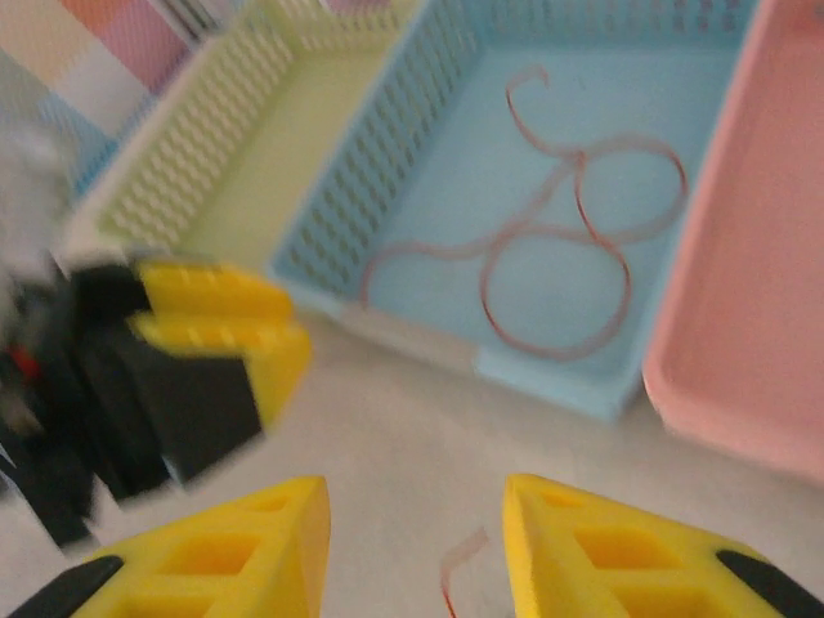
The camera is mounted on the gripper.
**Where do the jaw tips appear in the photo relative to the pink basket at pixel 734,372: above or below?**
Below.

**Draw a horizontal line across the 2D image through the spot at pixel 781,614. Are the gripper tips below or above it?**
Above.

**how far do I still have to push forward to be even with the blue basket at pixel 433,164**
33.3 centimeters.

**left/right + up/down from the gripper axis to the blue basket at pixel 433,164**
1.8 centimeters right / 0.2 centimeters up.

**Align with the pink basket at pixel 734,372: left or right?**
Right.

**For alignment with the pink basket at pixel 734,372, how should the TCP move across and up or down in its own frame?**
16.2 centimeters right / 6.6 centimeters down.

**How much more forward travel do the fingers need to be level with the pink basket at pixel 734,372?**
14.4 centimeters.

